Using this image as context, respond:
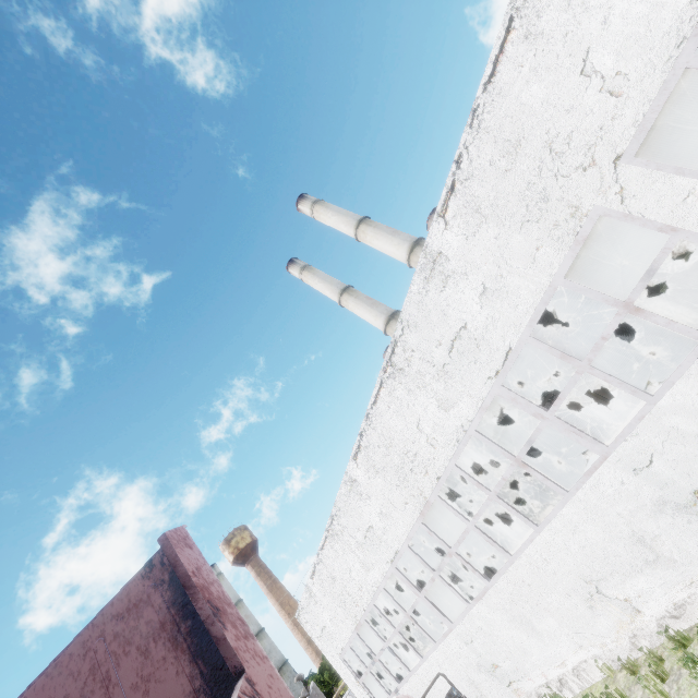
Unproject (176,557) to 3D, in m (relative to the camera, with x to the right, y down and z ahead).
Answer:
(-1.18, 1.42, 2.38)

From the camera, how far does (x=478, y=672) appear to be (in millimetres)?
10609

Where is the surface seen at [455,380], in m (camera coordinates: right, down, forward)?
(2.60, 0.76, 8.55)

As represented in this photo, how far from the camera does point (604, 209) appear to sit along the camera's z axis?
594cm

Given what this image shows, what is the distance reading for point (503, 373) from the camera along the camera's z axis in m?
7.78

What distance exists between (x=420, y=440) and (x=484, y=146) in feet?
23.4

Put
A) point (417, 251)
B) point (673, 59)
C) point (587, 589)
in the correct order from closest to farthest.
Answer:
point (673, 59) → point (587, 589) → point (417, 251)

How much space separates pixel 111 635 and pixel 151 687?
0.49 metres

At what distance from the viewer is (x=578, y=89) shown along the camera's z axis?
18.8 feet

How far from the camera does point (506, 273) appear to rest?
7.16 meters

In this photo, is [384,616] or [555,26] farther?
[384,616]

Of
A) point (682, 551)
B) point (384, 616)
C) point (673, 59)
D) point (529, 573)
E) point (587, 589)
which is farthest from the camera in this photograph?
point (384, 616)

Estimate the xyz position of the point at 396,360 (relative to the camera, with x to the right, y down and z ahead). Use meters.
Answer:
(1.30, 0.31, 9.55)

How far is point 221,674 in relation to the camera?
2.20 metres

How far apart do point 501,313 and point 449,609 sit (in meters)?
18.9

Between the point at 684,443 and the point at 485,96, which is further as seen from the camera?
the point at 485,96

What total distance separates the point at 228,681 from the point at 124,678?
29.7 inches

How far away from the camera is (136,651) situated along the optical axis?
7.81 ft

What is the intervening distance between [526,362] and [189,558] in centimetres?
2634

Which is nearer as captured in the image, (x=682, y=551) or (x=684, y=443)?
(x=684, y=443)

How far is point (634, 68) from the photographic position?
17.3 ft

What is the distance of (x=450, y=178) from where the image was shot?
7387 mm

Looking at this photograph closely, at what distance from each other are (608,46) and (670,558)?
898 cm
